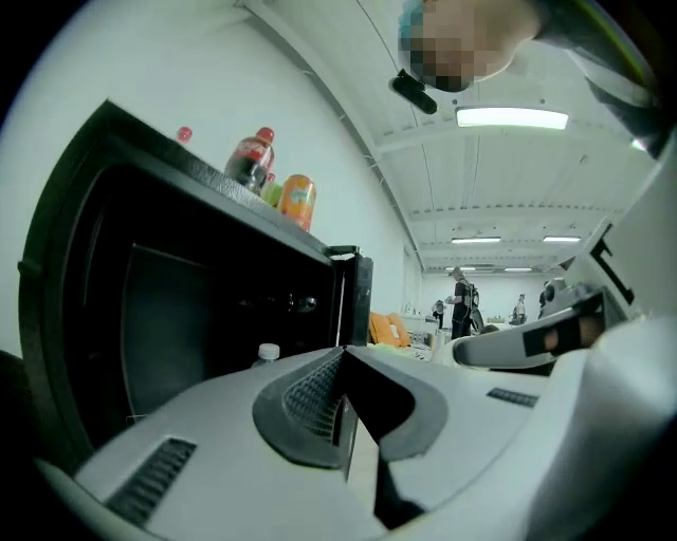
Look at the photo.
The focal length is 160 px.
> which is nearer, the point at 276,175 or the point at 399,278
point at 276,175
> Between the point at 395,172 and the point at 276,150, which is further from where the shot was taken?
point at 395,172
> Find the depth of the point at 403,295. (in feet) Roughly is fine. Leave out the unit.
11
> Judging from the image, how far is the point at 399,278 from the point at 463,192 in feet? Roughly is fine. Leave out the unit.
6
